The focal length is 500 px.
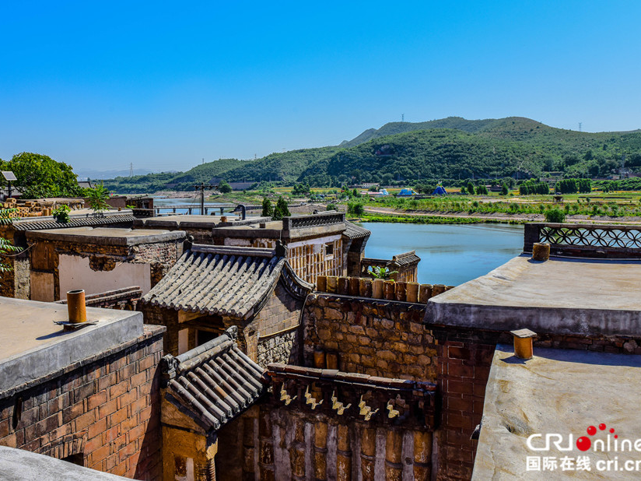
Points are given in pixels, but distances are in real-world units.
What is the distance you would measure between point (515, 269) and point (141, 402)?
6.55 m

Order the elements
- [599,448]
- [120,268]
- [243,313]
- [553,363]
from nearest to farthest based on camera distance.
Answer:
[599,448]
[553,363]
[243,313]
[120,268]

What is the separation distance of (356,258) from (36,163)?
48193 mm

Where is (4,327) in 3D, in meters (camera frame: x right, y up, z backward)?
(-3.91, -1.07, -6.21)

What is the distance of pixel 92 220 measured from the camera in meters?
18.0

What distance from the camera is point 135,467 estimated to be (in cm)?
641

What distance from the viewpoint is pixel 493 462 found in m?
3.41

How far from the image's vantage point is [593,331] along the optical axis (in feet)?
17.9

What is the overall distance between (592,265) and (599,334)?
502cm

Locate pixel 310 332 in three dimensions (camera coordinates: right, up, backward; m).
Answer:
(-0.21, -1.97, -10.63)

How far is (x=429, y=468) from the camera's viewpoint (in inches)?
245

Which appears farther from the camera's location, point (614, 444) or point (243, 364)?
point (243, 364)

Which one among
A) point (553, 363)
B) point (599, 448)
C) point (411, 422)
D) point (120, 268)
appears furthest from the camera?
point (120, 268)

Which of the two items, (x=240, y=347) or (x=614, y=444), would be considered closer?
(x=614, y=444)

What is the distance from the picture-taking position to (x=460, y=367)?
6141mm

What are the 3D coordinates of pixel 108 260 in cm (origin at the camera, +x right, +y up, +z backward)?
(-558, -52, -1319)

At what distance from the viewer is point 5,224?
1455cm

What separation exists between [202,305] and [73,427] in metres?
4.48

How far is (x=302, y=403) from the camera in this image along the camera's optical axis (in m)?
6.69

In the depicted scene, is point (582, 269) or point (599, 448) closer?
point (599, 448)

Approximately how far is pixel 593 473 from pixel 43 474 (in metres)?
3.35

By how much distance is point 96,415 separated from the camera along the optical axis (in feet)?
19.1

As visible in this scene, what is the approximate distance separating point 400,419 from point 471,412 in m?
0.88
